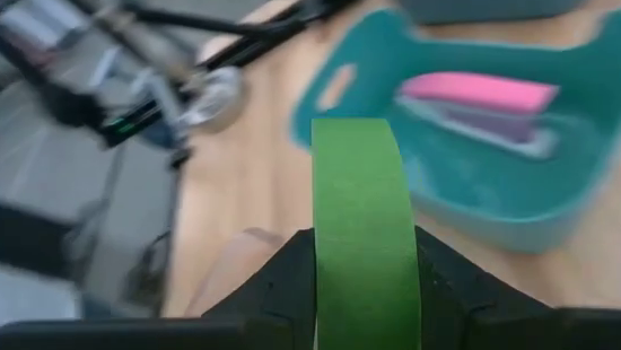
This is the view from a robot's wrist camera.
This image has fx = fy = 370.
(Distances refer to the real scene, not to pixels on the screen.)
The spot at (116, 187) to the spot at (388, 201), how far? Approximately 3.015 m.
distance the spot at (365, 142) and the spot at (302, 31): Approximately 0.641 m.
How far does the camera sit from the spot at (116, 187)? Approximately 2.738 m.
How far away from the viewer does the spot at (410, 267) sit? Approximately 0.086 m.
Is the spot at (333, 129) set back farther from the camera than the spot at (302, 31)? No.
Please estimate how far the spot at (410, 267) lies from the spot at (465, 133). Approximately 0.337 m.
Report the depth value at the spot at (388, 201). Approximately 0.095 m.
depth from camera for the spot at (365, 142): Approximately 0.110 m.
